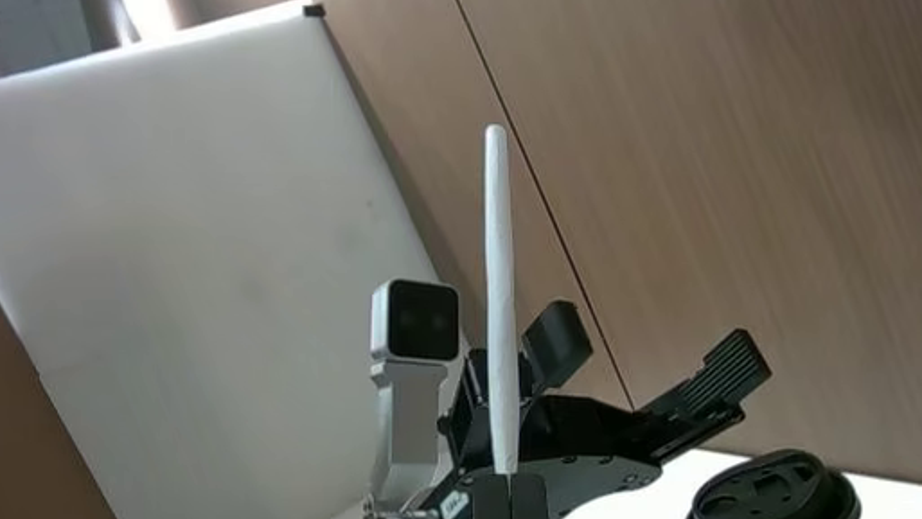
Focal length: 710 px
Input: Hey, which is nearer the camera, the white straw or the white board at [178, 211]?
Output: the white straw
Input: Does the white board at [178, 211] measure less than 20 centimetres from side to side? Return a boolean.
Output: false
